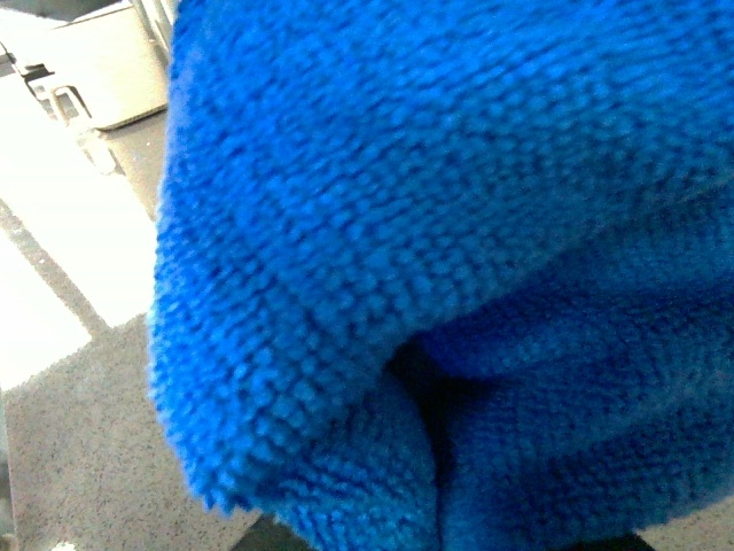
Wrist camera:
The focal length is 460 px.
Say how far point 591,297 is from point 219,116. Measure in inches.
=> around 2.1 inches
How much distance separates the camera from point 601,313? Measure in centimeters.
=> around 6.3 centimeters
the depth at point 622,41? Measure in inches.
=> around 1.9 inches
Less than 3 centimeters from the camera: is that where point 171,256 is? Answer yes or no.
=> no
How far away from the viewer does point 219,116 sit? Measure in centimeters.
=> around 5.3 centimeters
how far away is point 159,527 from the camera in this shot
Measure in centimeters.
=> around 39.0 centimeters
